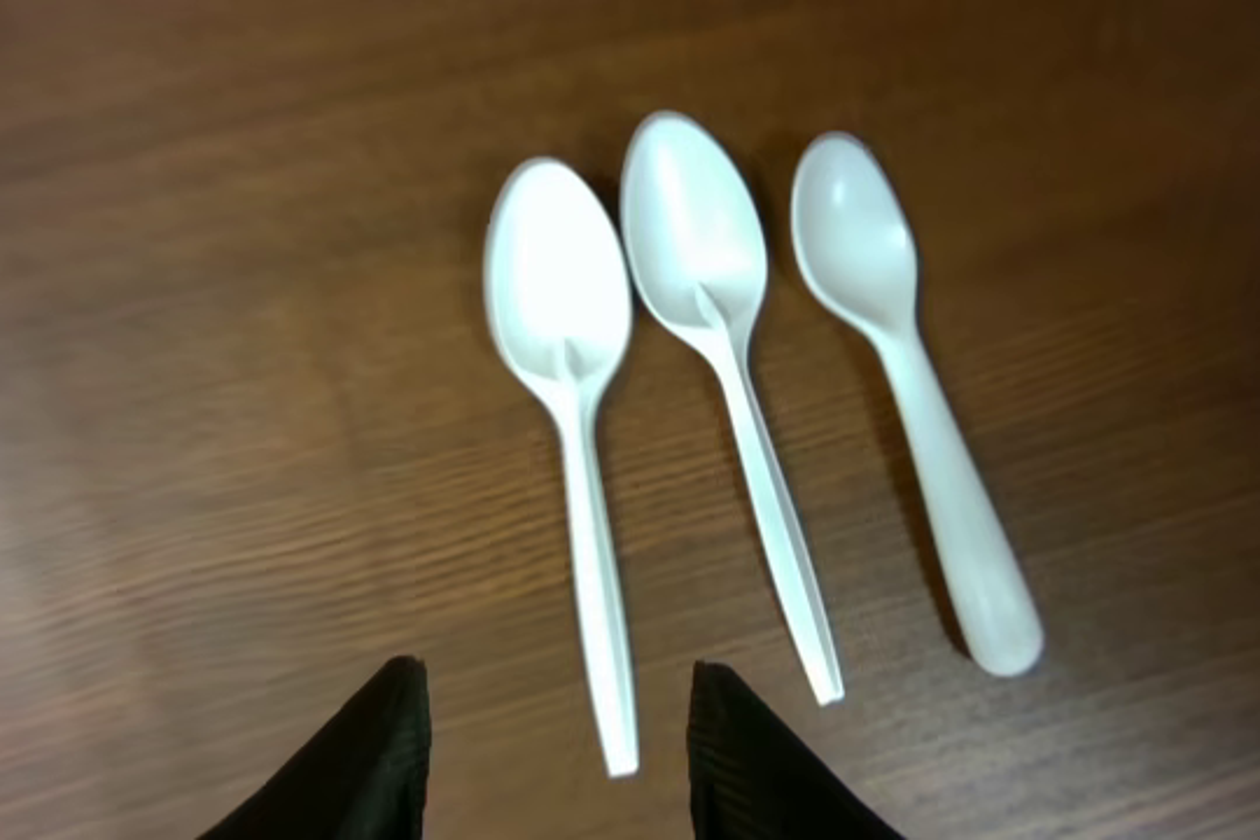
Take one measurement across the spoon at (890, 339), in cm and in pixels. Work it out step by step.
True size ≈ 16.2 cm
Edge pixels: (812, 143), (1023, 671)
Size in the image = √((1023 - 812)² + (671 - 143)²) = 569 px
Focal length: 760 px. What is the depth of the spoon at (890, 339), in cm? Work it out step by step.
Depth = focal length × true size / size in the image = 760 × 16.2 / 569 = 21.6 cm
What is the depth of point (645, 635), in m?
0.215
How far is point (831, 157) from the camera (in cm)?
20.6
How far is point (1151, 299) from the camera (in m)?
0.228
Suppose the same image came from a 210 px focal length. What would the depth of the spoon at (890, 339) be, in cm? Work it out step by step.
Depth = focal length × true size / size in the image = 210 × 16.2 / 569 = 6.0 cm
